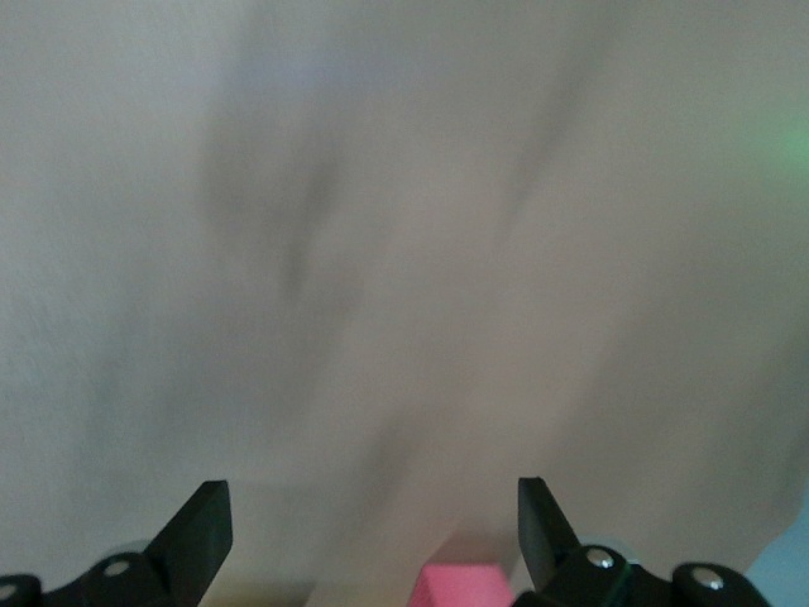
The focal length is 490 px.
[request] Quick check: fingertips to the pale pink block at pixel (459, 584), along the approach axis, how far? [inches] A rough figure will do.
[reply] approx. 6 in
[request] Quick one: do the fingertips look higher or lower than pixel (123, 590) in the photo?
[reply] higher
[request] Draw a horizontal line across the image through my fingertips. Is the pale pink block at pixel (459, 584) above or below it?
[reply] below
